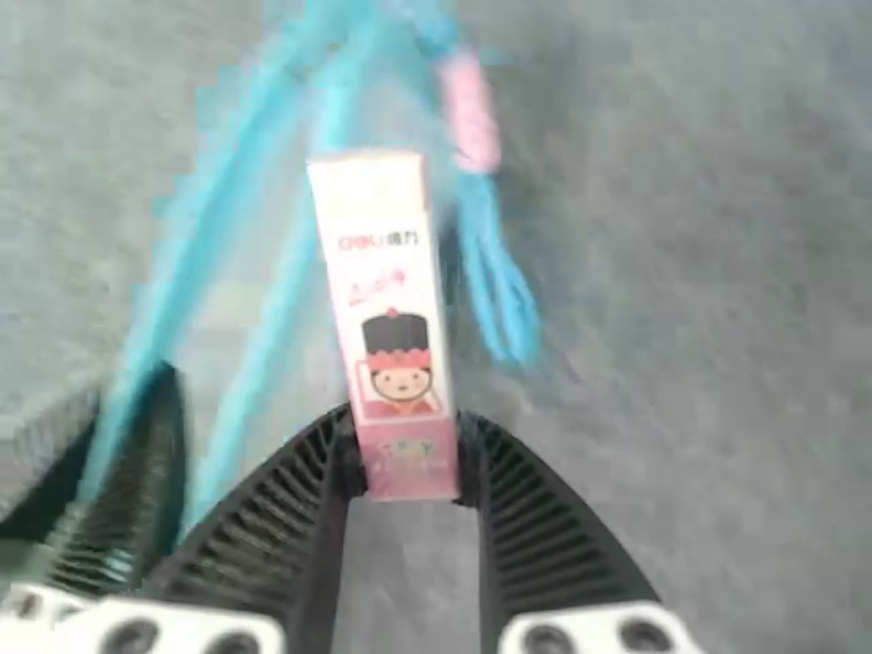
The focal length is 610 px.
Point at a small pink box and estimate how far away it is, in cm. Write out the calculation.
Pixel: (387, 274)
Edges: (364, 150), (407, 498)
Apparent size = √((407 − 364)² + (498 − 150)²) = 351 px
Physical size ≈ 6.7 cm
Distance from the camera = focal length × physical size ÷ apparent size = 610 × 6.7 ÷ 351 = 11.6 cm
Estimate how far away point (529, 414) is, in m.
0.26
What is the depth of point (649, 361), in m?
0.25
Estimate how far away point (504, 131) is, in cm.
26.5
